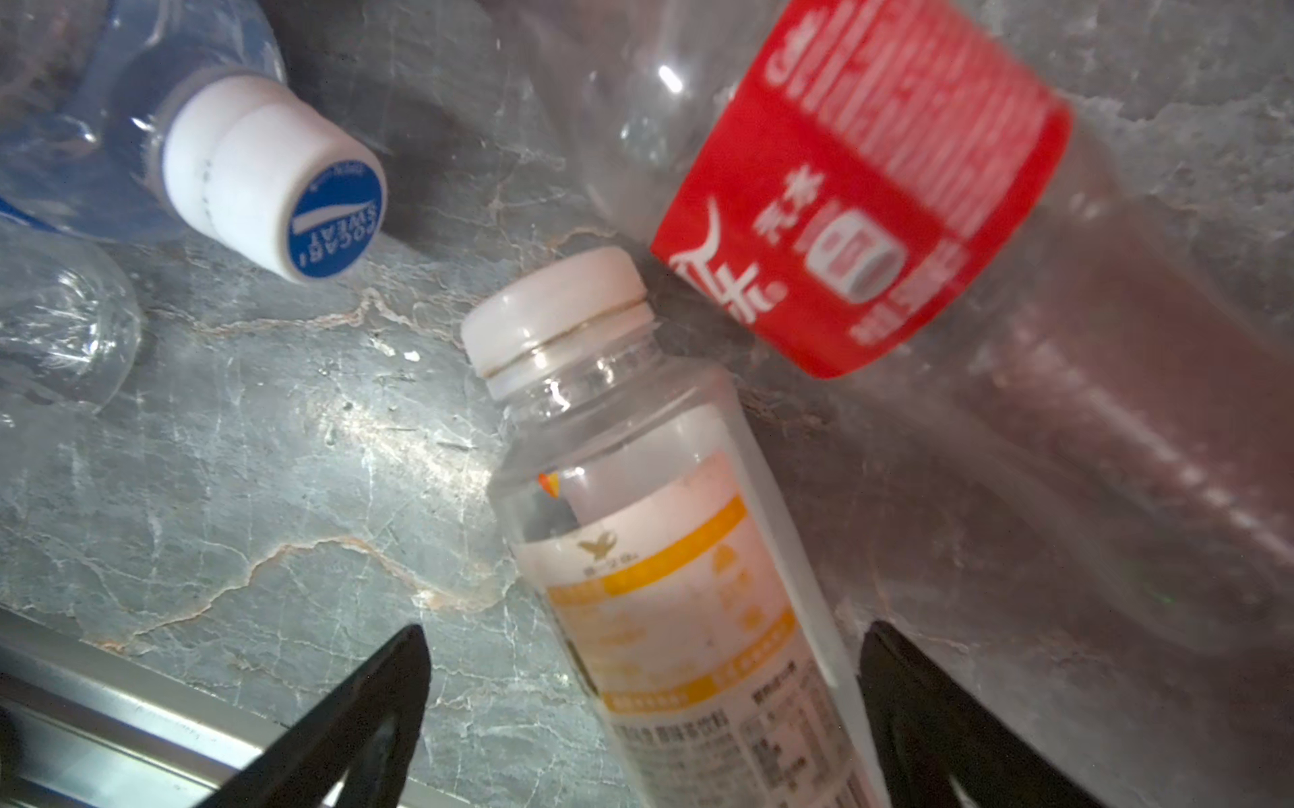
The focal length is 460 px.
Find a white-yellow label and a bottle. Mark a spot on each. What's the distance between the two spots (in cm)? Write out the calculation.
White-yellow label: pixel (662, 584), depth ≈ 7.8 cm
Bottle: pixel (159, 132), depth ≈ 7.7 cm
Difference across the image ≈ 11.2 cm
Depth difference = 7.8 − 7.7 = 0.1 cm
Distance = √(difference across the image² + depth difference²) = √(11.2² + 0.1²) = 11.2 cm
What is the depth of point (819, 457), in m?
0.135
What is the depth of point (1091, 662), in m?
0.144
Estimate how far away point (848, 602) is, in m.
0.140
